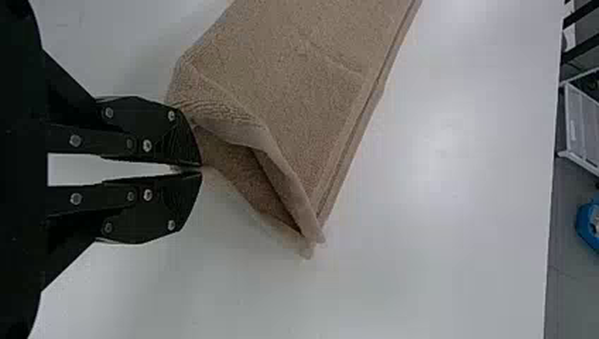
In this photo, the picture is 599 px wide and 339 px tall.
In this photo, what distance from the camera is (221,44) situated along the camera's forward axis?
11.12 inches

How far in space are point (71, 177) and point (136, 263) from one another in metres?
0.079

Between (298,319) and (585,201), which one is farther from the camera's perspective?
(585,201)

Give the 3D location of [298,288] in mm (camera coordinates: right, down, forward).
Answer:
(-4, 97, 246)

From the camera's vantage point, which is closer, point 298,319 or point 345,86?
point 298,319

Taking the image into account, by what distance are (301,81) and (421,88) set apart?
0.508 ft

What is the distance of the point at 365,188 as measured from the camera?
0.973 feet

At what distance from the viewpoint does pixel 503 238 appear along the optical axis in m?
0.337

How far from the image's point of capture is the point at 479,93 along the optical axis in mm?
404

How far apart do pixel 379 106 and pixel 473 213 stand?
0.514 ft

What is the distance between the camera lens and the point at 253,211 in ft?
0.829

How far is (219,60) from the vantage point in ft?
0.913

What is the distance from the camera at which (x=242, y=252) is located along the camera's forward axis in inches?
9.46

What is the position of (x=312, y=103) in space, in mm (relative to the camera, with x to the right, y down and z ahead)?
(9, -65, 310)

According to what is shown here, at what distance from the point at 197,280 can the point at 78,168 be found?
120 mm

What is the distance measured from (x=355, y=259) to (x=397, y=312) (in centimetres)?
6.0

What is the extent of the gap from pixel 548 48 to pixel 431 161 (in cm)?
36.6

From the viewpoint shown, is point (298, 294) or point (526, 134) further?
point (526, 134)

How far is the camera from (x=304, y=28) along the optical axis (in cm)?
33.4

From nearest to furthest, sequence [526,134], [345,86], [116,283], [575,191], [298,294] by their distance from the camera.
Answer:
[116,283] < [298,294] < [345,86] < [526,134] < [575,191]

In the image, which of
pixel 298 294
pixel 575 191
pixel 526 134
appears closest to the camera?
pixel 298 294

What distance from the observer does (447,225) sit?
316 mm

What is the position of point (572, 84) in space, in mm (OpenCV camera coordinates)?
(1766, -554, 1998)
